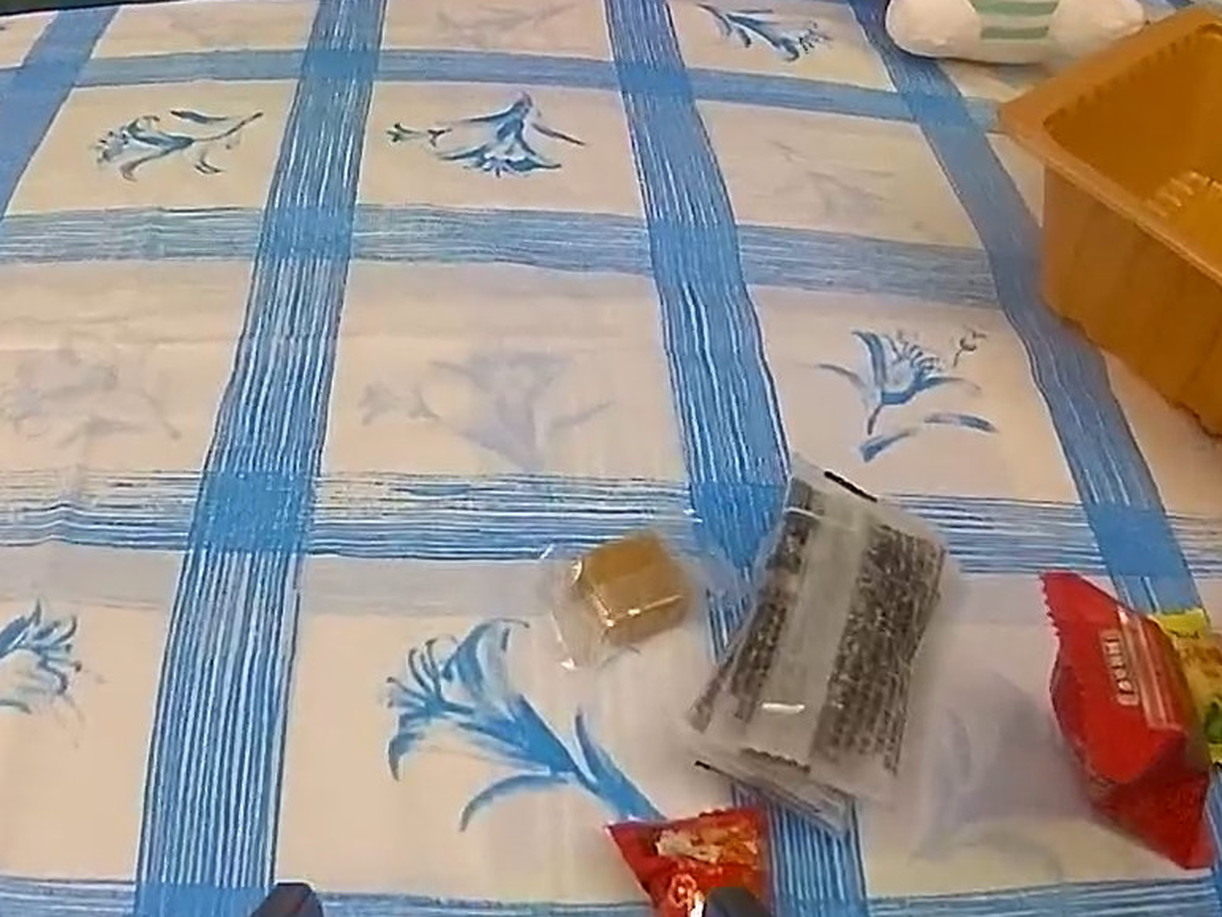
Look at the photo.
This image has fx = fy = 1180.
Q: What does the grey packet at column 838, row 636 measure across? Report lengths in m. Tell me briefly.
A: The grey packet at column 838, row 636 measures 0.041 m across.
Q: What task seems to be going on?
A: A gripper seems to be picking up small packaged items from a cloth-covered surface.
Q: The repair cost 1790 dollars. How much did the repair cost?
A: 1790 dollars
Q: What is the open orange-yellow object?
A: A plastic bin
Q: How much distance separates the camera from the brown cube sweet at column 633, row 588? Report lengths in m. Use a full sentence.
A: The scene depth at the brown cube sweet at column 633, row 588 is 0.260 m.
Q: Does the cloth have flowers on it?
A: Yes, the cloth has a flower pattern.
